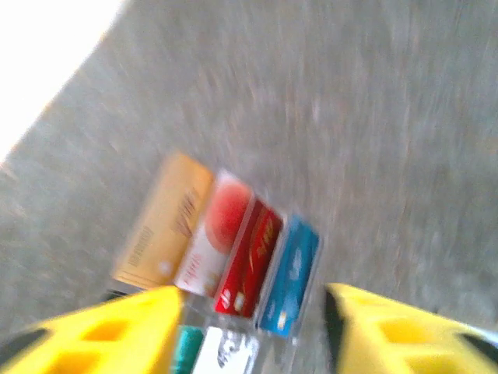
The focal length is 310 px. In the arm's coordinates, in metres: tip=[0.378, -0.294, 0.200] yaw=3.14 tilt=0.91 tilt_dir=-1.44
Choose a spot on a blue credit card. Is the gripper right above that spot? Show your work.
Blue credit card: at (284, 303)
Spot straight below the gripper: (288, 320)
Gap right in the image ~ -0.002 m
Gap up in the image ~ 0.011 m
Image right, in the arm's axes = (cos(yaw), sin(yaw)) = (cos(3.14), sin(3.14)) = (-1.000, 0.002)
Image up, in the arm's axes = (-sin(yaw), cos(yaw)) = (-0.002, -1.000)
Move = gap right * image right + gap up * image up = -0.002 * (-1.000, 0.002) + 0.011 * (-0.002, -1.000) = (0.002, -0.011) m
New position = tip + move = (0.378, -0.294) + (0.002, -0.011) = (0.380, -0.305) m
Length of the move = sqrt(0.002**2 + (-0.011)**2) = 0.011 m
Lined up (within 0.02 m)? 0.011 < 0.02, so yes
